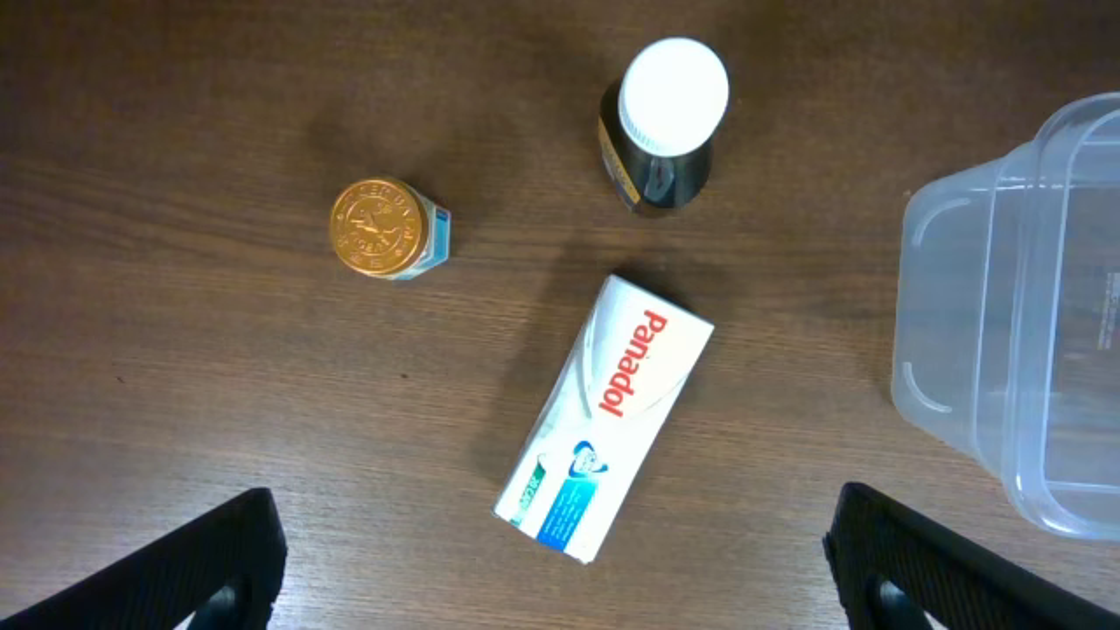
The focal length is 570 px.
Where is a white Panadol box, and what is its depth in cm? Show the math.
Pixel: (609, 417)
Endpoints: (541, 542), (662, 299)
Span in the image = √((662 - 541)² + (542 - 299)²) = 271 px
True span ≈ 12.0 cm
Distance from the camera = focal length × true span / span in the image = 570 × 12.0 / 271 = 25.2 cm
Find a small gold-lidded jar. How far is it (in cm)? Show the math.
Pixel: (384, 230)
Endpoints: (390, 179), (390, 279)
Span in the image = 279 - 179 = 100 px
True span ≈ 4.0 cm
Distance from the camera = focal length × true span / span in the image = 570 × 4.0 / 100 = 22.8 cm
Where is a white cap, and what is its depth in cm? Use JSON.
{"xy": [664, 126], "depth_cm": 16.5}
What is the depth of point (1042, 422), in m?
0.17
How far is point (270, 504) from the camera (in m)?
0.09
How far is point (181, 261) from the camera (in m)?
0.29
